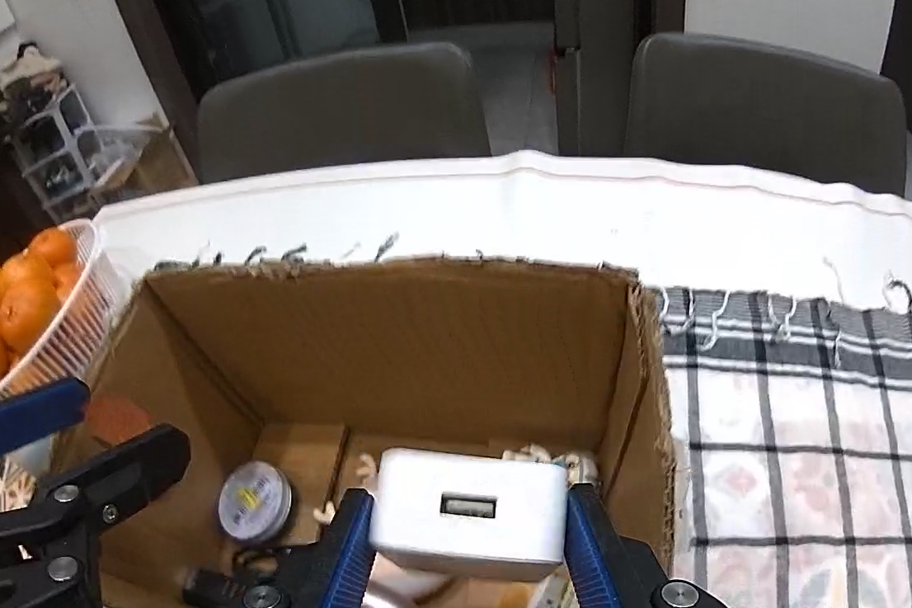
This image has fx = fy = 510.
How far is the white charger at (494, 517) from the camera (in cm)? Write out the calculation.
Real span: about 4.1 cm
Edge pixels: (375, 505), (564, 525)
Span in the image = sqrt((564 - 375)^2 + (525 - 505)^2) = 190 px
Depth = focal length * real span / span in the image = 510 * 4.1 / 190 = 11.0 cm
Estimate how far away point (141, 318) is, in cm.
21.4
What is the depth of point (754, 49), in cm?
41.8
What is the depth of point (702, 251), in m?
0.382
